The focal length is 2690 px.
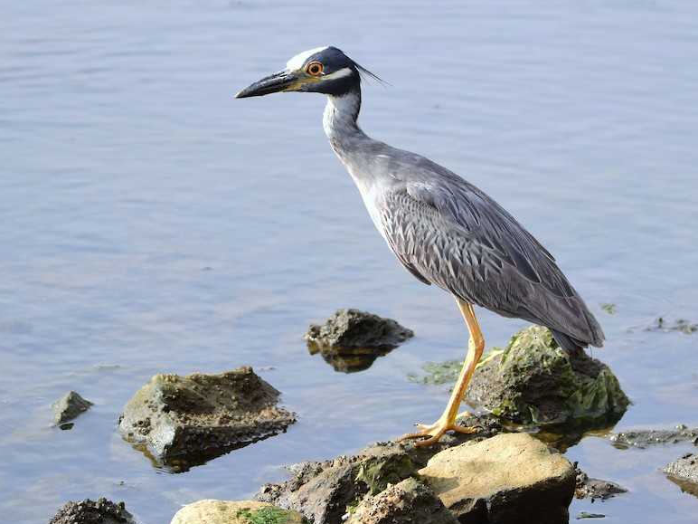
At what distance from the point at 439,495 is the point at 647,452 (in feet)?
8.59

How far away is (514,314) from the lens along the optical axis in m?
17.6

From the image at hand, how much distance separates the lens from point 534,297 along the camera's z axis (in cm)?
1737

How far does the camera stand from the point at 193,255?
2327 centimetres

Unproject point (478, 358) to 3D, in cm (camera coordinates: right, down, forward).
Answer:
(86, 65, 1791)

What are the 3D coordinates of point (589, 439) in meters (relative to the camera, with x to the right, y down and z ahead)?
(1.60, 1.17, 17.77)

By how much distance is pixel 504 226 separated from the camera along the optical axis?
17731 mm

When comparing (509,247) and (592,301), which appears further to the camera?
(592,301)

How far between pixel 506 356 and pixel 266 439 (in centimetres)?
211

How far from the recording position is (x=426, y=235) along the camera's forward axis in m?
17.6

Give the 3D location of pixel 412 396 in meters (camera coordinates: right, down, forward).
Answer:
(0.45, 0.95, 18.96)

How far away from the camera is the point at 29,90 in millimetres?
31559

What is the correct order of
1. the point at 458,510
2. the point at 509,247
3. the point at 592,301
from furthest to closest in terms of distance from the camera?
the point at 592,301 → the point at 509,247 → the point at 458,510

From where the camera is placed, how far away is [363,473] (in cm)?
1492

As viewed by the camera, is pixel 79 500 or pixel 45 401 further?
pixel 45 401

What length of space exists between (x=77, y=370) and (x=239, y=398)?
182 cm

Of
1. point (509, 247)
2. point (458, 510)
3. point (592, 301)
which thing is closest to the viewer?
point (458, 510)

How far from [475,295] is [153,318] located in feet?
13.4

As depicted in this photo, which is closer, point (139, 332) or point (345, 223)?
point (139, 332)

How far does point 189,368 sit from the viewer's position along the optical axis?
1933 centimetres

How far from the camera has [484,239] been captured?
17.5 meters

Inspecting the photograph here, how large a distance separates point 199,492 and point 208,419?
1.26 meters

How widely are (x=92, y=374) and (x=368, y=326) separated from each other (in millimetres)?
2286
